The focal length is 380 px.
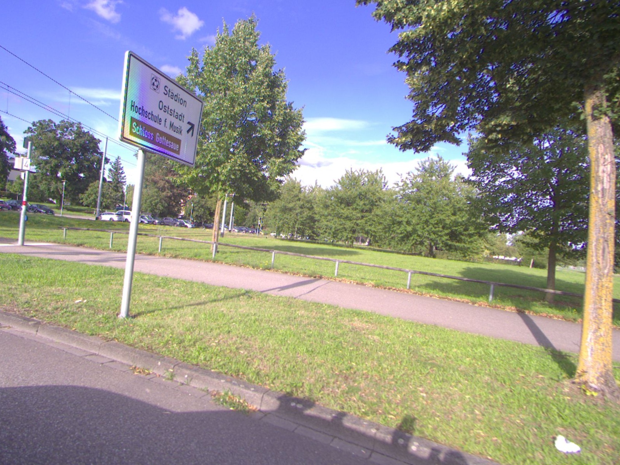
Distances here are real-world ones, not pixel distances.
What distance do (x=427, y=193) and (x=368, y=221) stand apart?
9468 mm

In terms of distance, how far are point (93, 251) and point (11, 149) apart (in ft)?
279

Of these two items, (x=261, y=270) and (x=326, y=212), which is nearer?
(x=261, y=270)

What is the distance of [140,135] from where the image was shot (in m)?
5.13

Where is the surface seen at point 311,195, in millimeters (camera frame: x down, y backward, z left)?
(-4544, -48626, -177)

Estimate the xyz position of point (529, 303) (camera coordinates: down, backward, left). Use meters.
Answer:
(2.01, -11.41, -6.40)

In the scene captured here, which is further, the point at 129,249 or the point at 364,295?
the point at 129,249

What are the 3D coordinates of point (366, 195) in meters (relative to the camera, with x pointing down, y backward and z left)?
(-4.03, -43.96, -6.43)

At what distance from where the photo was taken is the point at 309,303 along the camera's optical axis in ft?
26.3

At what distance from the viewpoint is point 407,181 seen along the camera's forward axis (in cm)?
3928

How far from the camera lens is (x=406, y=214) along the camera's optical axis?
3804cm

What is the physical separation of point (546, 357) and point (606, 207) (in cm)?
252

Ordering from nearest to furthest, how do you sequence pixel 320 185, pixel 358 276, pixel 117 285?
pixel 117 285 → pixel 358 276 → pixel 320 185

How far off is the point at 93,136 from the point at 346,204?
52571mm

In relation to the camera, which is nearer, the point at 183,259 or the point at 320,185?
the point at 183,259

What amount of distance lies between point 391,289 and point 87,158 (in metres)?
74.3

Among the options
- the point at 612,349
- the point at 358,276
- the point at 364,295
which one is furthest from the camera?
the point at 358,276

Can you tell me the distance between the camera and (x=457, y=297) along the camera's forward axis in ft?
36.5

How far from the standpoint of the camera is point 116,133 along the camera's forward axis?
4.76 m

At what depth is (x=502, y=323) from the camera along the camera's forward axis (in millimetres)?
8513

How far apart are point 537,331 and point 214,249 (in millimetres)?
12164

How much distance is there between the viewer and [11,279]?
6.64m

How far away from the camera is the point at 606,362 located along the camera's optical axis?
4.34 metres
